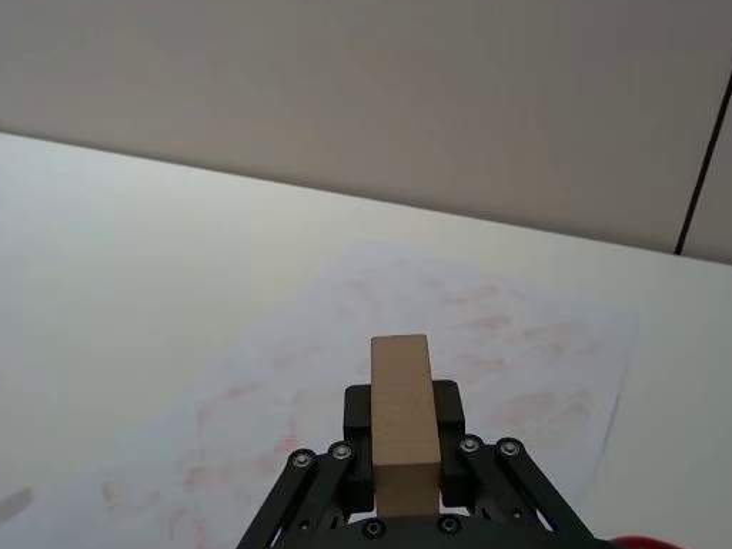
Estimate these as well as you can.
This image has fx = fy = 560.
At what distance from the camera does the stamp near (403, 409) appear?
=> 15.9 centimeters
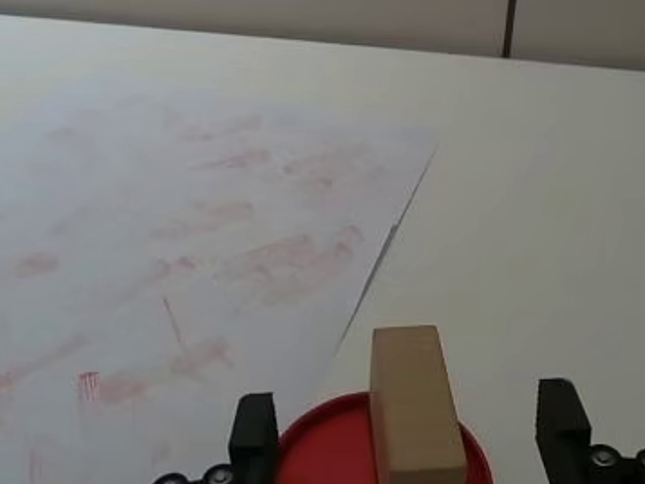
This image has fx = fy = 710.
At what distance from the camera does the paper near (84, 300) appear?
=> 26.9 centimeters
